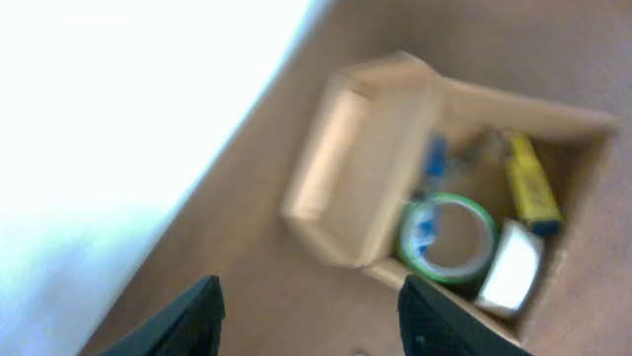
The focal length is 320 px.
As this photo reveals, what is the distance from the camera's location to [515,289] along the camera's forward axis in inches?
10.04

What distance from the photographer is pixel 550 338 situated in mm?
319

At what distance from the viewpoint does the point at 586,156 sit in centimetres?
31.1

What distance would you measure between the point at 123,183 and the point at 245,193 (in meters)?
0.167

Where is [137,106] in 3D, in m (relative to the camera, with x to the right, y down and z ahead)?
(-0.218, -0.088, 0.386)

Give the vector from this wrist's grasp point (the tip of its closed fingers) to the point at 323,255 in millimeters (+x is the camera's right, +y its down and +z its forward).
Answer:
(9, 68, 333)

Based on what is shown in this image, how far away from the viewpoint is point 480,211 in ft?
1.018

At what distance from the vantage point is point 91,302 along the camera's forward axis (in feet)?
1.809

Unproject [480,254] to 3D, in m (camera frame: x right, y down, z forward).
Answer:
(0.160, 0.074, 0.314)

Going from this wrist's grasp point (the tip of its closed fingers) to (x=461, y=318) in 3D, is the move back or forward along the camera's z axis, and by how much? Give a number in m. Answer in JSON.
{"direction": "back", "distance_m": 0.030}

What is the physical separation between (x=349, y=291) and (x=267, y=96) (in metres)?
0.305

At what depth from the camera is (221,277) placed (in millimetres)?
492

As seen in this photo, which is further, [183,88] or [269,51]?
[269,51]

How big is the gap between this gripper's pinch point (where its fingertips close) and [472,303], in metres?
0.267

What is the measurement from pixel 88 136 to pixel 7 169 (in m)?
0.078

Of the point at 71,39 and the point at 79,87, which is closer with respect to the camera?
the point at 71,39

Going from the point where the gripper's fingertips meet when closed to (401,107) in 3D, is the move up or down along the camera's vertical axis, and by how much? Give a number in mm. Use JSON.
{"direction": "up", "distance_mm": 111}

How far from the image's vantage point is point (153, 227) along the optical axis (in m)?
0.547

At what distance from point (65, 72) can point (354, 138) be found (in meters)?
0.318

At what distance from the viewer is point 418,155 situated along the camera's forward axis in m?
0.303

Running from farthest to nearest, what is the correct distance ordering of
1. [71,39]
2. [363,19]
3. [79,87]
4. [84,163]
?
1. [363,19]
2. [84,163]
3. [79,87]
4. [71,39]

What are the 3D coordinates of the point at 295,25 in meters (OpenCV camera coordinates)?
(-0.033, -0.231, 0.481)

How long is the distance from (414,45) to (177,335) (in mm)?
423

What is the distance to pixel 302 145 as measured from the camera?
1.498ft

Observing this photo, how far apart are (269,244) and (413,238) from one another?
0.214 metres

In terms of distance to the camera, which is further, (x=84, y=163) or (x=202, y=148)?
(x=202, y=148)

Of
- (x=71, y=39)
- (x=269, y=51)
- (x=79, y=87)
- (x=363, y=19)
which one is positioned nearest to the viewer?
(x=71, y=39)
